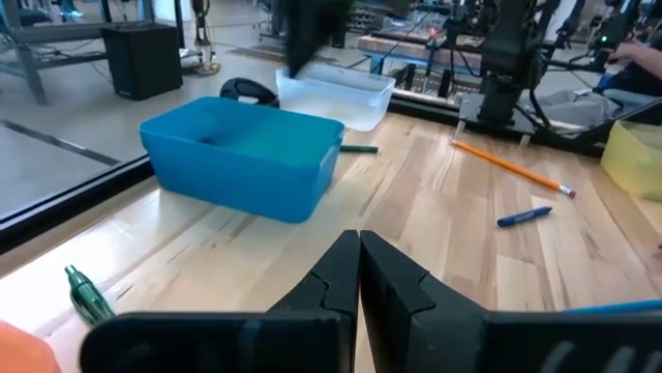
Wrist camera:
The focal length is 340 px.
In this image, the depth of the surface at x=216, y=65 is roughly 383.7 centimeters.
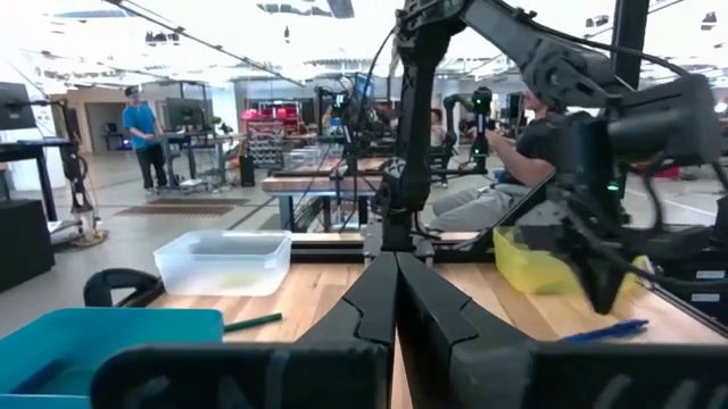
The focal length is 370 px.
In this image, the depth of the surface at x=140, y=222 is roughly 409.5 centimeters.
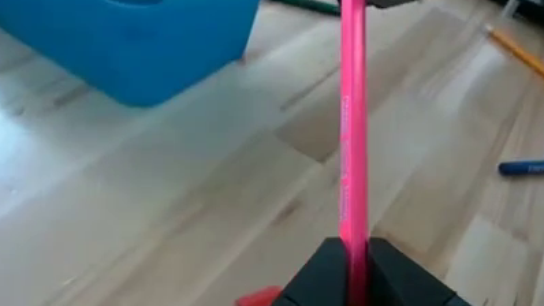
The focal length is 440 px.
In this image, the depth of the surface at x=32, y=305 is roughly 17.9 centimeters.
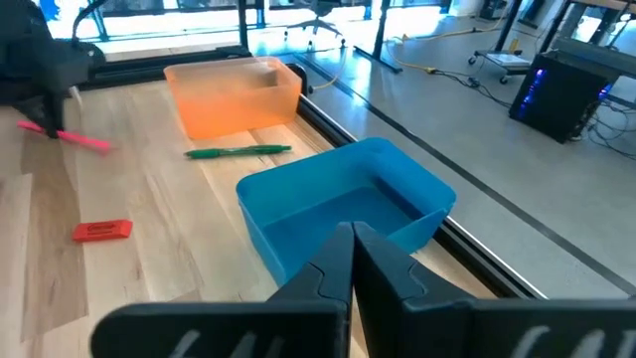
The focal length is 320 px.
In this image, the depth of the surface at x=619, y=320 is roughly 3.4 centimeters.
